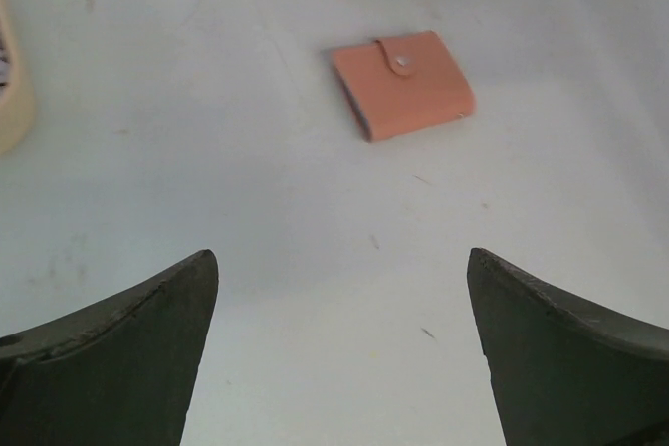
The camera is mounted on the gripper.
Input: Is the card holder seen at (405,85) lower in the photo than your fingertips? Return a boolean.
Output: False.
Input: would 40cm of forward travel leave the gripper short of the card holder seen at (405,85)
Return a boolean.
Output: false
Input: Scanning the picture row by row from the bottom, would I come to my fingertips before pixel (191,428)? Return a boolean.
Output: False.
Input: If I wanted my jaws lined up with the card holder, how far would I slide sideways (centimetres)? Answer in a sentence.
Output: Seen from the wrist camera, the card holder is offset from the fingertips by 4.7cm right.
